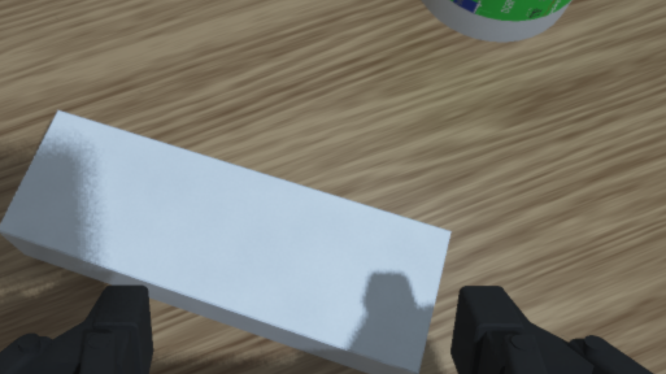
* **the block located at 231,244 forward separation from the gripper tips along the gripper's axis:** 5 centimeters
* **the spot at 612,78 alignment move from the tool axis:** right: 13 centimeters and up: 2 centimeters
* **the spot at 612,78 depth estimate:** 27 centimeters
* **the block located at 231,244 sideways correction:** left: 2 centimeters
